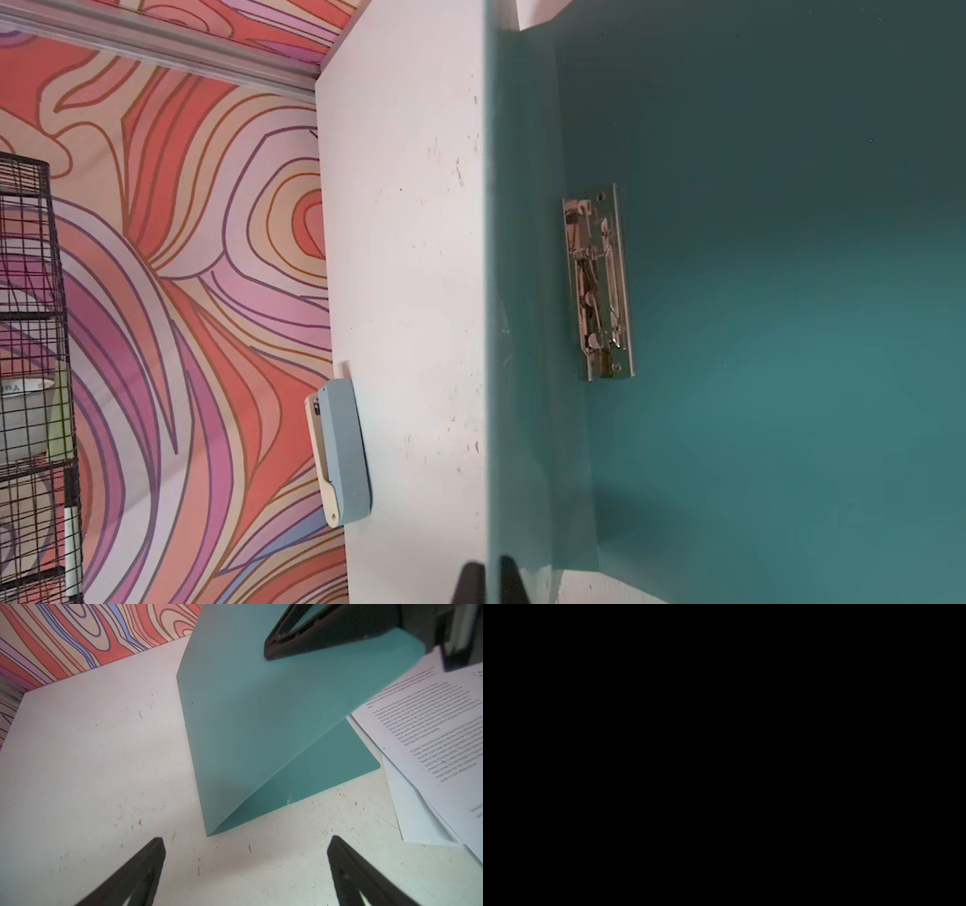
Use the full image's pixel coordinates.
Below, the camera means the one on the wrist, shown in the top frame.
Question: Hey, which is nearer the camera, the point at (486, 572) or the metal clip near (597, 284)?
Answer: Depth-wise, of the point at (486, 572) and the metal clip near (597, 284), the nearer is the point at (486, 572).

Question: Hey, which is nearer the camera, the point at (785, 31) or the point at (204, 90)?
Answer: Depth-wise, of the point at (785, 31) and the point at (204, 90), the nearer is the point at (785, 31).

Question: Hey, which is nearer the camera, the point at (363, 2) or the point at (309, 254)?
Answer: Depth-wise, of the point at (363, 2) and the point at (309, 254), the nearer is the point at (363, 2).

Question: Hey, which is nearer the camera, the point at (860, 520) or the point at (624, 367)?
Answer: Depth-wise, of the point at (860, 520) and the point at (624, 367), the nearer is the point at (860, 520).

